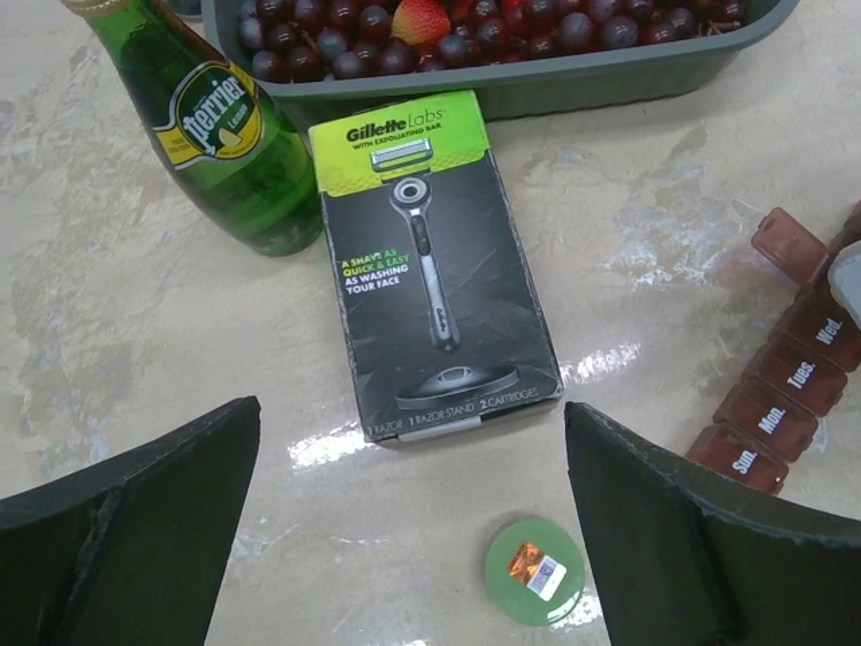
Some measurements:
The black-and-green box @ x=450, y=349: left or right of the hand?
Hmm, right.
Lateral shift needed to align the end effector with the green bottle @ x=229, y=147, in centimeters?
Roughly 8.5 centimeters to the left.
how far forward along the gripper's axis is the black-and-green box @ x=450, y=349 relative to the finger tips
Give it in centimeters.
I'd say 8.3 centimeters.
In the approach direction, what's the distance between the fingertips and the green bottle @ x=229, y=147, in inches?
Looks like 5.3 inches.
